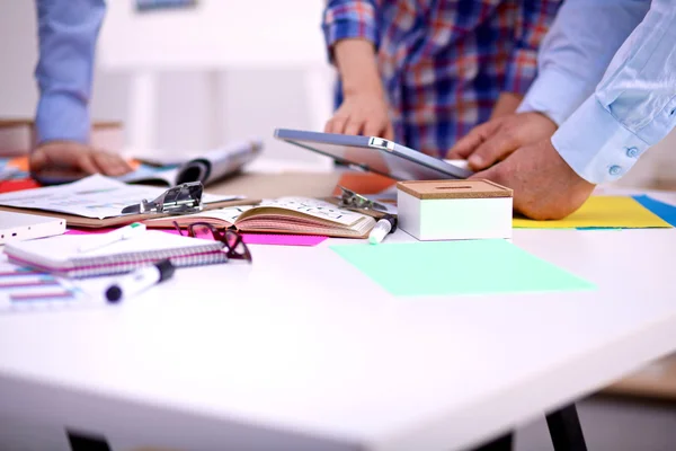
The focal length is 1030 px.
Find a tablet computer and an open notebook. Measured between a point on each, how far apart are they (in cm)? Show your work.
Tablet computer: at (374, 156), depth: about 115.7 cm
Open notebook: at (281, 218), depth: about 101.7 cm
Offset in the image plane: about 12.0 cm
Depth offset = 115.7 - 101.7 = 14.0 cm
Distance = sqrt(offset in the image plane^2 + depth offset^2) = sqrt(12.0^2 + 14.0^2) = 18.4 cm
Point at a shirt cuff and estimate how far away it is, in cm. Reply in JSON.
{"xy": [597, 143], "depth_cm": 101.8}
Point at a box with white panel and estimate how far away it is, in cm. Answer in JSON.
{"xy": [454, 210], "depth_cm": 98.2}
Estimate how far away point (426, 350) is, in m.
0.718
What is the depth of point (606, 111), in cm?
101.8
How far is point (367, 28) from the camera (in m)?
1.473
